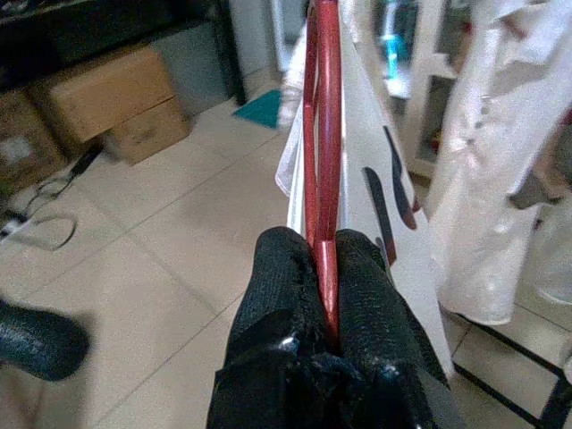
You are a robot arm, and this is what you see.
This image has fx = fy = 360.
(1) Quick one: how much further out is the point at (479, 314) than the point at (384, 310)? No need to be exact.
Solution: 0.53m
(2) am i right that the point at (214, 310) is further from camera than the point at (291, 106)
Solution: yes
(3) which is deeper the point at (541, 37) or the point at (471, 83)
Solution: the point at (471, 83)
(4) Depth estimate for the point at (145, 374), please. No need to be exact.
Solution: 0.90m
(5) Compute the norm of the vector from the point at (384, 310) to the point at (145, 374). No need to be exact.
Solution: 0.99m
